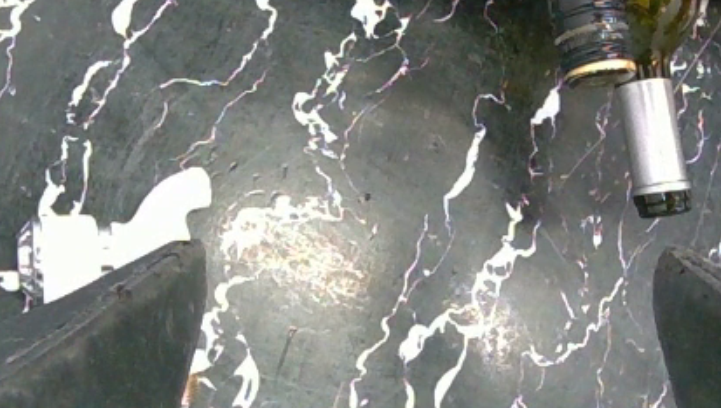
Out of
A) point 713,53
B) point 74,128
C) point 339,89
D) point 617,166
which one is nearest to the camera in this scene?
point 74,128

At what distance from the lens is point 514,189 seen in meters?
0.435

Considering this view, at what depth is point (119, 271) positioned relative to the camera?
0.131m

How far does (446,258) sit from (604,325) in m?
0.109

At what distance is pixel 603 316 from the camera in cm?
44.0

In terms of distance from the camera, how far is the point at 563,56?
0.285 meters

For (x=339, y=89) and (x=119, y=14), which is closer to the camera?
(x=119, y=14)

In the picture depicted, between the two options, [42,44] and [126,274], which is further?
[42,44]

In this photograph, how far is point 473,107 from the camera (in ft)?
1.427

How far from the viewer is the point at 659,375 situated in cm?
44.6

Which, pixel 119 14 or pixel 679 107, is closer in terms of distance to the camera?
pixel 119 14

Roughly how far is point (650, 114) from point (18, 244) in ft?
1.004

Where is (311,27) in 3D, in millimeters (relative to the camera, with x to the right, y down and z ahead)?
(-26, -97, 415)

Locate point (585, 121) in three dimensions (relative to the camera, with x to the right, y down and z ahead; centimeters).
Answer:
(14.0, -5.2, 45.5)

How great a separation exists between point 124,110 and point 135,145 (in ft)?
0.059

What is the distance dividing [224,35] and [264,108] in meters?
0.044

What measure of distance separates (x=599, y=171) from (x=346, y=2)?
0.602ft

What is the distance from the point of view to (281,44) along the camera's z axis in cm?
40.9

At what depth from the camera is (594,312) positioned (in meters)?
0.439

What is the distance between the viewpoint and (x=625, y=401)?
0.436 metres

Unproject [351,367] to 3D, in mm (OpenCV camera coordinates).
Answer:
(-3, 84, 396)

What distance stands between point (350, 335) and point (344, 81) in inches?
5.39

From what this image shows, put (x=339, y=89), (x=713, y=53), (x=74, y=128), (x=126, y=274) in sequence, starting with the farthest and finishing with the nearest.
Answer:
(x=713, y=53), (x=339, y=89), (x=74, y=128), (x=126, y=274)
